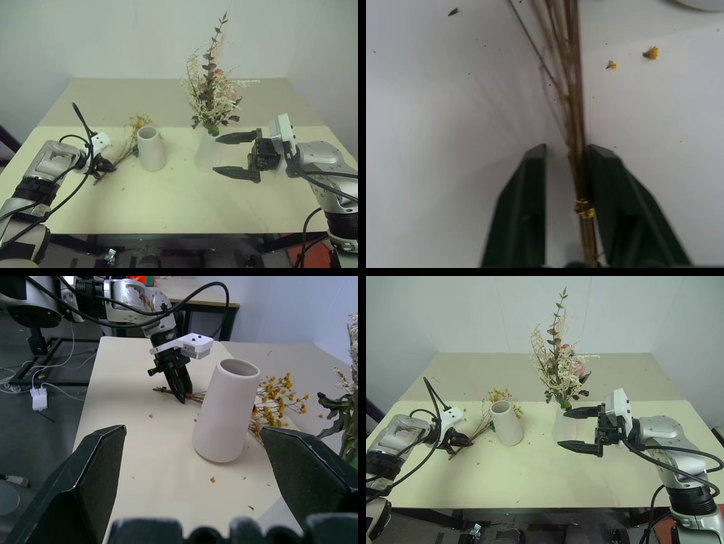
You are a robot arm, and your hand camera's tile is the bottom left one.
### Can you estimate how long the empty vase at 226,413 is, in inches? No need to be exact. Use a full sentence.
The length of the empty vase at 226,413 is about 6 in.

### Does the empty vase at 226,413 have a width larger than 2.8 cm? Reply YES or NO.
YES

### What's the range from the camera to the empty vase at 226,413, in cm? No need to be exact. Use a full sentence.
The empty vase at 226,413 has a depth from the camera of 28 cm.

